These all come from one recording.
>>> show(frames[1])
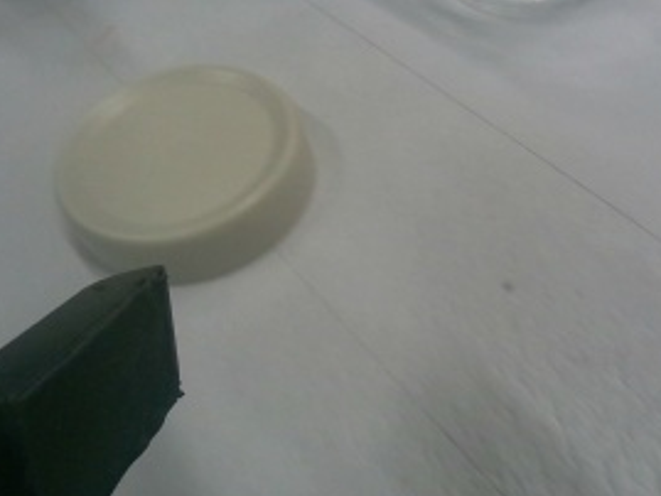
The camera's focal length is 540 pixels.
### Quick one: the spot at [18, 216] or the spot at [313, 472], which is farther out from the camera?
spot at [18, 216]

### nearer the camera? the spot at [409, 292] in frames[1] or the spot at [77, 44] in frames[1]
spot at [409, 292] in frames[1]

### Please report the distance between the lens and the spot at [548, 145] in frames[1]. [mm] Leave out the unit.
187

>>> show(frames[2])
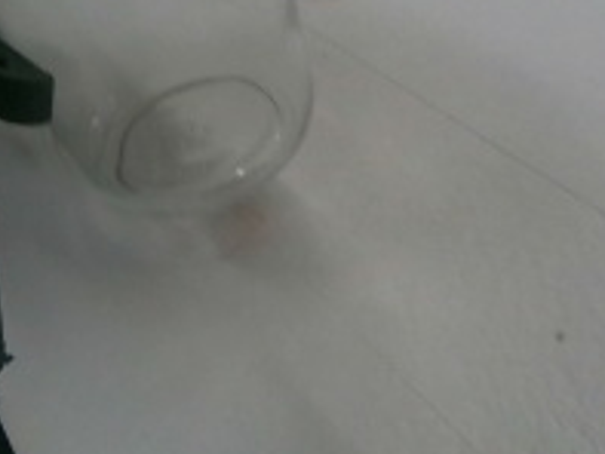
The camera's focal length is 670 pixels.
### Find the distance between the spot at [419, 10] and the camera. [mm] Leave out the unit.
321

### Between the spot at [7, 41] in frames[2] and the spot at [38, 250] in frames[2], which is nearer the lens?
spot at [7, 41] in frames[2]

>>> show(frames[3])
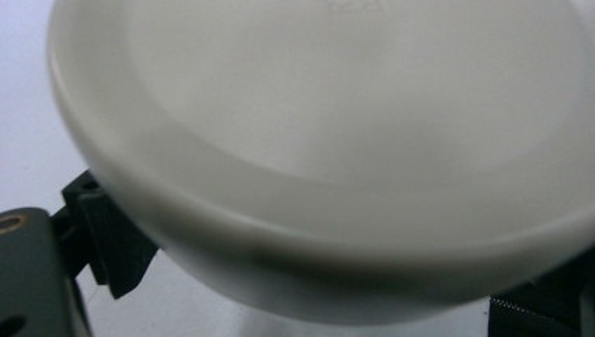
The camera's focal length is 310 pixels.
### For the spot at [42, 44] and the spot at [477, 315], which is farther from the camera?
spot at [42, 44]

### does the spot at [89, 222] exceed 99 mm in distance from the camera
nope

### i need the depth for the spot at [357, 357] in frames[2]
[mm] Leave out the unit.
220

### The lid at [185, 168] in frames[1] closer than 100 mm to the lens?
nope

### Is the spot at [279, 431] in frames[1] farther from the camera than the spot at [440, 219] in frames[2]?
nope

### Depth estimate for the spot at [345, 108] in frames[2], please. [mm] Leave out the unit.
288

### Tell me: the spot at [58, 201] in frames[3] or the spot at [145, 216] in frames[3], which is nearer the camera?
spot at [145, 216] in frames[3]

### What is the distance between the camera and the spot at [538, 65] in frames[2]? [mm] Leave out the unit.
286

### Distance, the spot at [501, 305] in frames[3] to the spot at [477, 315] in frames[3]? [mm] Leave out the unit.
15

